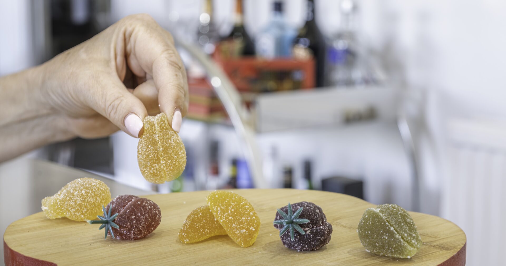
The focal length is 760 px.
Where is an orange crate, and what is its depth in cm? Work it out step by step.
Location: (273, 67)
Edges: (213, 58), (314, 76)
Span in the image = sqrt((314 - 213)^2 + (76 - 58)^2) = 103 px
Real span ≈ 33.1 cm
Depth = focal length * real span / span in the image = 760 * 33.1 / 103 = 244.2 cm
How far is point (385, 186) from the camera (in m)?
2.823
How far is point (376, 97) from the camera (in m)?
2.533
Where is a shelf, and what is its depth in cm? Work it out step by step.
Location: (324, 108)
Edges: (253, 113), (398, 101)
Span in the image = sqrt((398 - 253)^2 + (113 - 101)^2) = 145 px
Real span ≈ 45.5 cm
Depth = focal length * real span / span in the image = 760 * 45.5 / 145 = 238.5 cm
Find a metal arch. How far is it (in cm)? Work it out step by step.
Location: (232, 111)
Edges: (179, 40), (267, 186)
Span in the image = sqrt((267 - 179)^2 + (186 - 40)^2) = 170 px
Real span ≈ 47.8 cm
Depth = focal length * real span / span in the image = 760 * 47.8 / 170 = 213.7 cm
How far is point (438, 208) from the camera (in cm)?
254.4
